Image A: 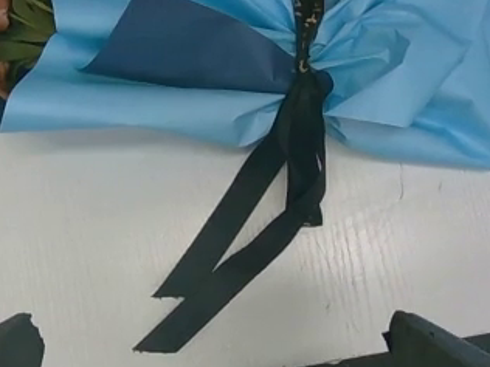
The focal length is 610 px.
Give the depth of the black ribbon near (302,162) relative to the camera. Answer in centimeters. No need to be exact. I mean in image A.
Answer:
39 cm
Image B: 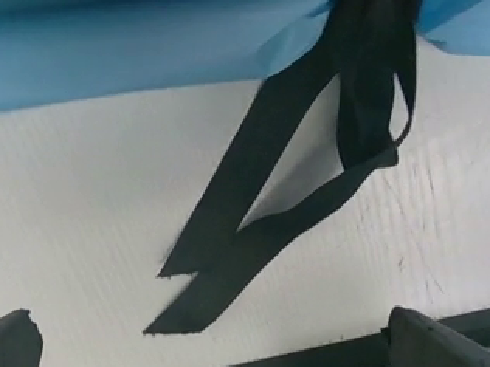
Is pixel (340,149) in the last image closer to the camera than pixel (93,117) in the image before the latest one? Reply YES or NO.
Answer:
YES
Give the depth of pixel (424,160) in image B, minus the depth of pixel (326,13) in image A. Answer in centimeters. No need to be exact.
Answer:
-9 cm
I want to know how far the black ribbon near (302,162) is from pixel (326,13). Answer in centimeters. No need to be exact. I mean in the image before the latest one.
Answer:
9 cm
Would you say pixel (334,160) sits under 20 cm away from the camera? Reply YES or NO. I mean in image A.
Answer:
NO
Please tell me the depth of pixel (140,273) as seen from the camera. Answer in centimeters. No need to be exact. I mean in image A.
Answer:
45 cm
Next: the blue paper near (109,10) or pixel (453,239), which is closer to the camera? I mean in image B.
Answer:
The blue paper near (109,10)
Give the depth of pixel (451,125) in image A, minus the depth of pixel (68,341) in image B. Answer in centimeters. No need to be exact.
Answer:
7 cm
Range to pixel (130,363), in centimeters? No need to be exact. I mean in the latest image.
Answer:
35 cm
